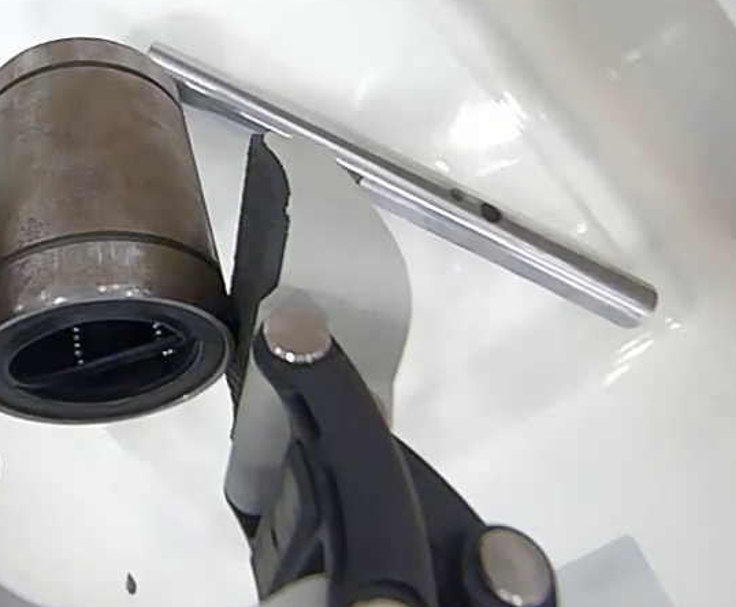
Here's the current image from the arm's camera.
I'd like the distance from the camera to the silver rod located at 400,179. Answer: 18.3 cm
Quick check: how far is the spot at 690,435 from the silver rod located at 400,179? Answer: 12.7 cm
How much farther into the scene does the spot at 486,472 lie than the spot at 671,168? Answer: 4.4 cm
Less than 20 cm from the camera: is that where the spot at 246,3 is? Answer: yes
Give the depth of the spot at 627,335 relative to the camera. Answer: 22.1 cm
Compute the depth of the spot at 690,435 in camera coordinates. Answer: 24.0 cm
